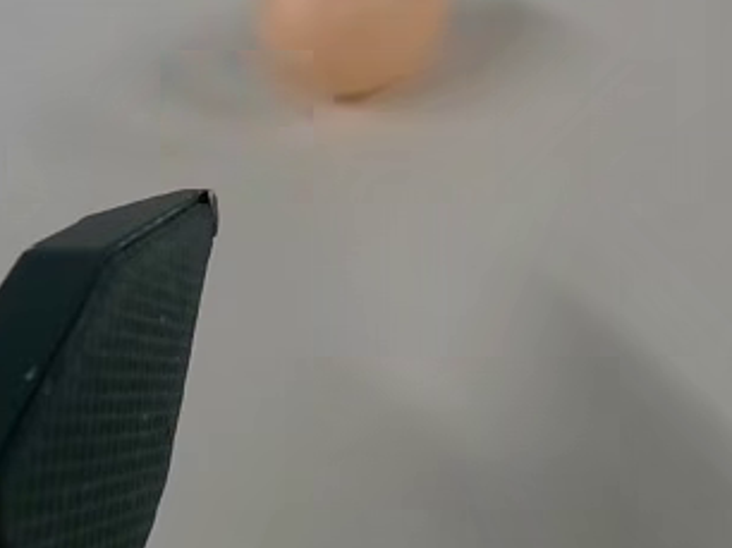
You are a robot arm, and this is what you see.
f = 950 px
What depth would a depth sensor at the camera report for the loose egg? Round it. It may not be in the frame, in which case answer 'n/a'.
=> The z-distance from the camera to the loose egg is 20 cm.
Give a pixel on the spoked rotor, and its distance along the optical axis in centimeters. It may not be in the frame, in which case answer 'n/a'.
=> n/a
